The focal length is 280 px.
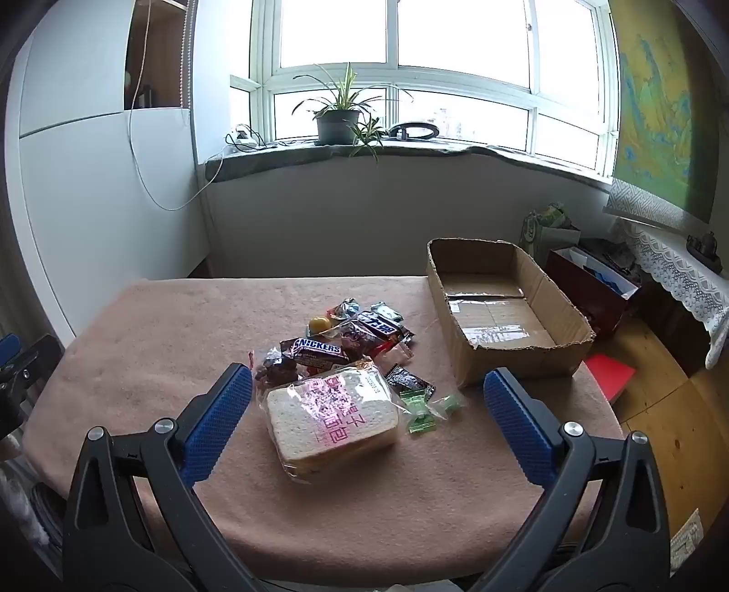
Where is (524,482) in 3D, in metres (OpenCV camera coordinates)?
(0.138, 0.170, 0.171)

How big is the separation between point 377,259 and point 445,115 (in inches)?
41.76

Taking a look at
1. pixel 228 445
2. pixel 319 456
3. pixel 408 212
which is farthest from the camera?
pixel 408 212

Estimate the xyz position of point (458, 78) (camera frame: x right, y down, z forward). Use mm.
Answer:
(519, -1170, 1187)

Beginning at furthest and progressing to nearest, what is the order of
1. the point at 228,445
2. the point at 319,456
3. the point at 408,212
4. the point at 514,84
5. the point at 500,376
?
the point at 514,84, the point at 408,212, the point at 228,445, the point at 319,456, the point at 500,376

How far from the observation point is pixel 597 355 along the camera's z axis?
22.29 inches

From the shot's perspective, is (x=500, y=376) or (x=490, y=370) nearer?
(x=500, y=376)

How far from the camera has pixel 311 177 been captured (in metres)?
0.779

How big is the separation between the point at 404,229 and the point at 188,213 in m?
0.694

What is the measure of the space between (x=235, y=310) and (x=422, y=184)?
0.649 m

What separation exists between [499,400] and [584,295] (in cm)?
79.9

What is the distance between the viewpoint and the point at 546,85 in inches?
45.01

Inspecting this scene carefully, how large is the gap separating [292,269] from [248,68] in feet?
3.924

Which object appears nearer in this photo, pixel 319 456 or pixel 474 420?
pixel 319 456

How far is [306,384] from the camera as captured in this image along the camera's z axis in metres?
0.242

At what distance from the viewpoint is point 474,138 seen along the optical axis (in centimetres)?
140.1

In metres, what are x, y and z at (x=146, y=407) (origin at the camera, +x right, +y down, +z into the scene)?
(-0.249, 0.137, 0.225)

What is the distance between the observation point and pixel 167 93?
21.30 inches

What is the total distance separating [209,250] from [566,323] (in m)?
1.024

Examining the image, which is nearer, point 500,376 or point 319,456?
point 500,376

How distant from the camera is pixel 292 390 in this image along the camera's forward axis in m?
0.237

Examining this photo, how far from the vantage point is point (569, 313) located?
29.0cm

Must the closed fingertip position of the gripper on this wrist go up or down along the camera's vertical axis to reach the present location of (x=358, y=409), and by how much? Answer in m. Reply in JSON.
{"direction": "down", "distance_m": 0.060}

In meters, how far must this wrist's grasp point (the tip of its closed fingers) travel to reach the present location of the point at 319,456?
0.111

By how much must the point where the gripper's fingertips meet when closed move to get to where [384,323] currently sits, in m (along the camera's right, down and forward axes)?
(0.022, 0.007, 0.212)

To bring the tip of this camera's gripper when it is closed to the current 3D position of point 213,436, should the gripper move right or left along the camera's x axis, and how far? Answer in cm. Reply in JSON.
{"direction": "left", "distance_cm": 5.0}

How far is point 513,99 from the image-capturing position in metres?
1.225
